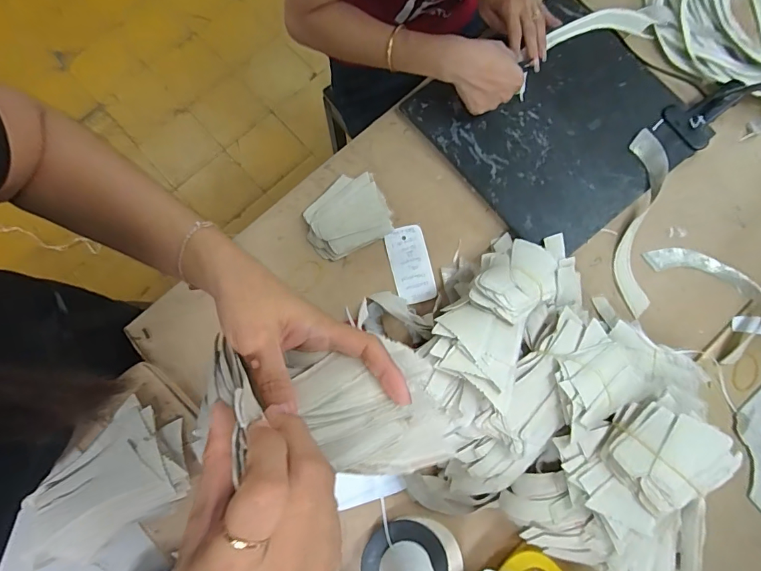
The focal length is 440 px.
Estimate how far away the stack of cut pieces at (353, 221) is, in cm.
58.2
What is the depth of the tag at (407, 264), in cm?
58.9
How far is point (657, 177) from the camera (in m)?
0.562
